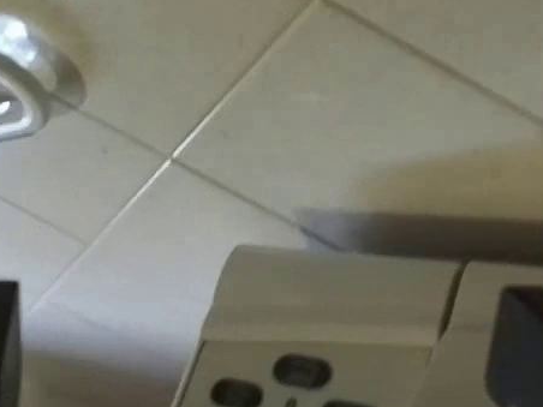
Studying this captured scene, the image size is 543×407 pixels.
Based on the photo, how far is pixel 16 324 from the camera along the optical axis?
14.0cm

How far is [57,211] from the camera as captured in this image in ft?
1.286

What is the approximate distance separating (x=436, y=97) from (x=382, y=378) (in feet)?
0.265

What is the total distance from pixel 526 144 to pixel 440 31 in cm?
4.7

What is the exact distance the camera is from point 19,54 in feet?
0.954

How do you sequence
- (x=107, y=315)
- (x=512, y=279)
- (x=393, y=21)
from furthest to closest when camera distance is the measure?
1. (x=107, y=315)
2. (x=512, y=279)
3. (x=393, y=21)

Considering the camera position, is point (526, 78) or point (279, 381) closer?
point (526, 78)

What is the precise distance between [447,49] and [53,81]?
0.434ft

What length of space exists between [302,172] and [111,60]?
0.074 metres

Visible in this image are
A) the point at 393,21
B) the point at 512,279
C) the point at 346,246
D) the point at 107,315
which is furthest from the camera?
the point at 107,315

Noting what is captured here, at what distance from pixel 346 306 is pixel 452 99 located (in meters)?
0.071

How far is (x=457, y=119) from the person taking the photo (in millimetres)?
258

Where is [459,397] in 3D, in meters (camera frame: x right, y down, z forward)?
(0.047, 0.050, 0.240)

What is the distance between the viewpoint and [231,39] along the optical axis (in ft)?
0.839

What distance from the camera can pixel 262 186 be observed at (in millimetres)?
320

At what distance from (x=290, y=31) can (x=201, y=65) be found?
0.118 feet

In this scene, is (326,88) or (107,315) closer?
(326,88)

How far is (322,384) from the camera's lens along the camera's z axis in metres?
0.270

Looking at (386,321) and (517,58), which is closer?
(517,58)

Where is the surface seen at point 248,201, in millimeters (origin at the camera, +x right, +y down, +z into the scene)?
(-9, -1, 331)

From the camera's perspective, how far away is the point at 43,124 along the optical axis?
299mm

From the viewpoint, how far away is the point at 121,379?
1.969 ft

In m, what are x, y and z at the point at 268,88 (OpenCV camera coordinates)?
(-0.002, -0.034, 0.270)
